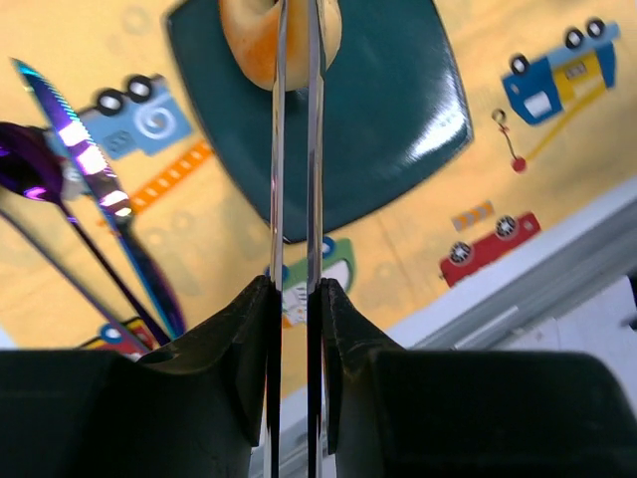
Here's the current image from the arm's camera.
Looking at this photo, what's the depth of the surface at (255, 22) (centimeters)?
20.4 centimeters.
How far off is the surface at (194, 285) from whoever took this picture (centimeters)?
29.4 centimeters.
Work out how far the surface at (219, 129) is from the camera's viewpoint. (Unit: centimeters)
25.7 centimeters.
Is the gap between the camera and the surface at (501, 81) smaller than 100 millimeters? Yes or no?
No.
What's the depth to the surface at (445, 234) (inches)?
13.1 inches.
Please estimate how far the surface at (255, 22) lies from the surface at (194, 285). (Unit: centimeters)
18.3 centimeters.
